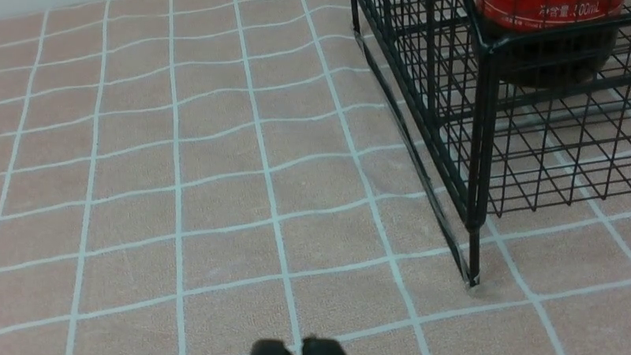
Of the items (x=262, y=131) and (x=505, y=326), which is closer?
(x=505, y=326)

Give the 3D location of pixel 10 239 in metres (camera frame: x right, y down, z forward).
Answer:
(-0.158, 0.032, 0.362)

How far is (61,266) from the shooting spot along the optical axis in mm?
344

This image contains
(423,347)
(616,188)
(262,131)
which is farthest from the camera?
(262,131)

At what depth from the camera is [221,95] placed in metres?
0.45

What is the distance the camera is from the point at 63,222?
0.37 metres

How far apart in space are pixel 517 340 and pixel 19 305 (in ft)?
0.73

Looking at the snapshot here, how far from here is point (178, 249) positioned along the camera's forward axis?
13.63 inches

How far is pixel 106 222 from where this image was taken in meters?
0.37

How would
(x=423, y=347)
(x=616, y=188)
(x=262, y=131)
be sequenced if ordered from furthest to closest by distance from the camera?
1. (x=262, y=131)
2. (x=616, y=188)
3. (x=423, y=347)

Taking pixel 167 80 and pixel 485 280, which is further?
pixel 167 80

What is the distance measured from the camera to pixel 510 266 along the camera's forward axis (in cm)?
31.9

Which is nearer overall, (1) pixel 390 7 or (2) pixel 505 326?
(2) pixel 505 326

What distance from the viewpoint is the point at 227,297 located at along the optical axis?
31.9cm

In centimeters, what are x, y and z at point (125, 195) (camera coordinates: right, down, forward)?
(-10.3, 1.0, 38.1)

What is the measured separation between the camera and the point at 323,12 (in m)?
0.51

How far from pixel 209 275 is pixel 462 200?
4.75 inches

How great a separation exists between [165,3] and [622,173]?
1.143 ft

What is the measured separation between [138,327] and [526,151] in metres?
0.21

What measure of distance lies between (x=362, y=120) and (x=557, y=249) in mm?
136

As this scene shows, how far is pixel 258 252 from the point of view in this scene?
1.114 feet

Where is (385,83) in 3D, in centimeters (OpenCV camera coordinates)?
(4.2, -5.7, 43.5)

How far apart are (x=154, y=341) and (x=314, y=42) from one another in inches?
9.79
